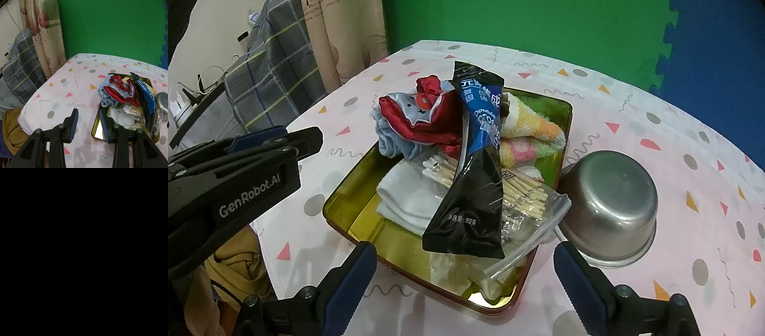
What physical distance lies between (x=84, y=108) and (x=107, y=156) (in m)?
0.16

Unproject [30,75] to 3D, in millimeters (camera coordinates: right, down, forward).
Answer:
(-493, -81, 600)

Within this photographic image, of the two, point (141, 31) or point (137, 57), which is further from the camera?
point (137, 57)

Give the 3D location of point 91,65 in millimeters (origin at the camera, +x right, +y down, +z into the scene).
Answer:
(43, -108, 446)

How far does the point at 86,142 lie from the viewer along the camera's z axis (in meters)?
0.17

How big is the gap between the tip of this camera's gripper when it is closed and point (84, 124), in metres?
0.11

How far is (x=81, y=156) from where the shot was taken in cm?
13.7

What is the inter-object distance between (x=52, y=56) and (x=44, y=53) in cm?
6.7

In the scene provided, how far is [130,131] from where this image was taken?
0.06 meters

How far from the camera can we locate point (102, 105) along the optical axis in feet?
0.66

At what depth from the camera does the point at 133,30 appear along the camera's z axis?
1.054 feet

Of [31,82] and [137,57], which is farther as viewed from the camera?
[31,82]

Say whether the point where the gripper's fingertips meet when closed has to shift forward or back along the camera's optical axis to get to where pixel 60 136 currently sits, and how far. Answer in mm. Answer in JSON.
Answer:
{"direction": "back", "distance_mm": 68}

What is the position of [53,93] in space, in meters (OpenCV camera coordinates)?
(-0.135, 0.042, 0.331)

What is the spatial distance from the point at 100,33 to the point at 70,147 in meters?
0.61

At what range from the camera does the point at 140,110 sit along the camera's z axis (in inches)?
5.85

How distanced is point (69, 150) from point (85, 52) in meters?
0.63

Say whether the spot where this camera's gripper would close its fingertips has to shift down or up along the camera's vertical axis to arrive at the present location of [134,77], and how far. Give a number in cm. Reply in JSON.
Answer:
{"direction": "up", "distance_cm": 6.0}

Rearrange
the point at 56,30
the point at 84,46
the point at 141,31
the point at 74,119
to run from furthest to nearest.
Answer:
1. the point at 84,46
2. the point at 56,30
3. the point at 141,31
4. the point at 74,119

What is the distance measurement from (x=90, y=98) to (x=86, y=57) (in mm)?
360

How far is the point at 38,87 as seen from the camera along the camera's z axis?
0.69m

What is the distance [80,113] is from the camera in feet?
0.78

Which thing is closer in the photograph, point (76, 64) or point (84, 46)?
point (76, 64)

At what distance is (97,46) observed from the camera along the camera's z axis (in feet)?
1.74

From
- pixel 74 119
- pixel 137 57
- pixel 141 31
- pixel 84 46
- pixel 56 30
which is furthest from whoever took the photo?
pixel 84 46

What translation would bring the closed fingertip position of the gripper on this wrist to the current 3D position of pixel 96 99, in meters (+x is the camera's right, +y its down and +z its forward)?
(0.036, 0.010, 0.143)

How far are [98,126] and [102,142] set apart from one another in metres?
0.05
